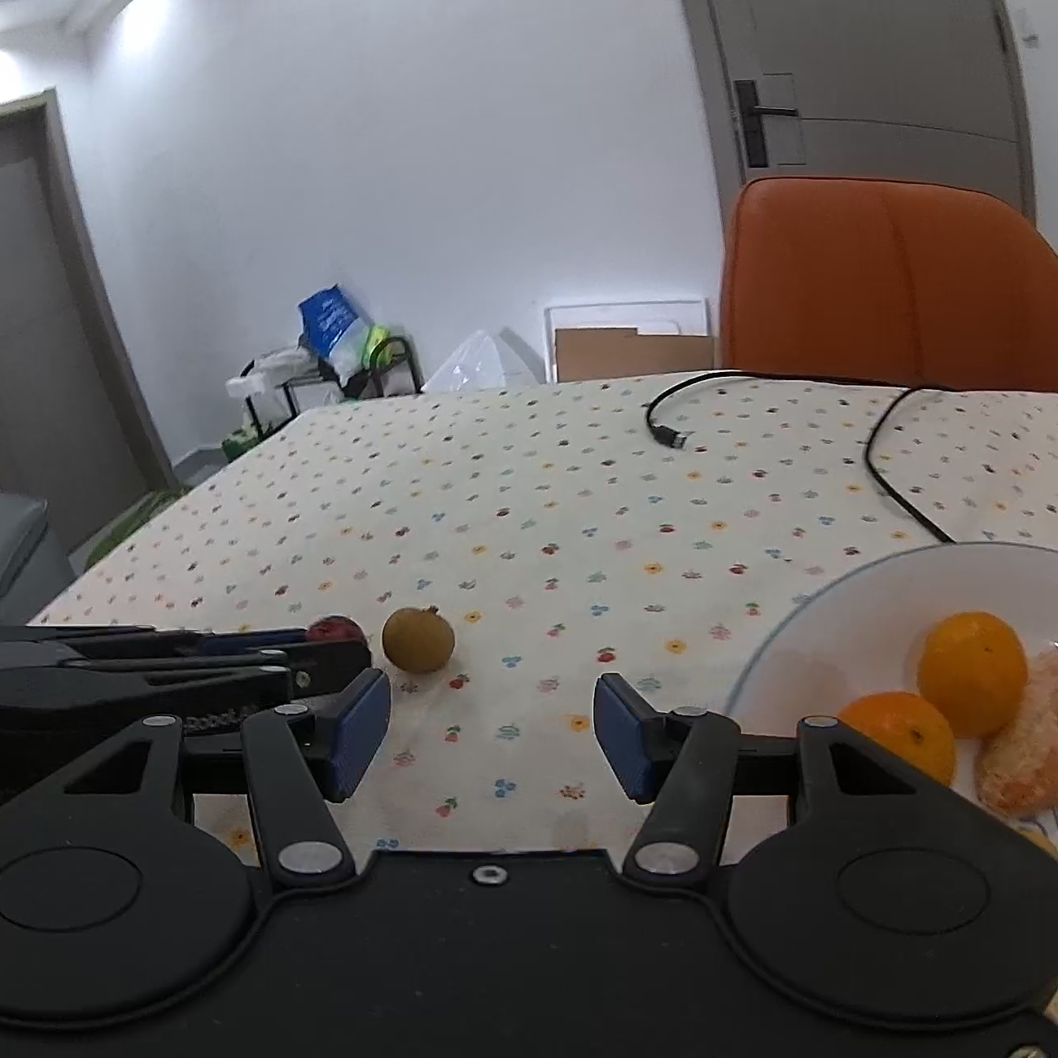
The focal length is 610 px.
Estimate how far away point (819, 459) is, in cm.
30.6
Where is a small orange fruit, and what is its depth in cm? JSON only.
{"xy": [900, 721], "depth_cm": 12.3}
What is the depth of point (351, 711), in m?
0.10
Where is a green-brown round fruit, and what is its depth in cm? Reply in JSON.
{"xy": [416, 637], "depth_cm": 22.7}
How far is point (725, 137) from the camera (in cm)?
118.4
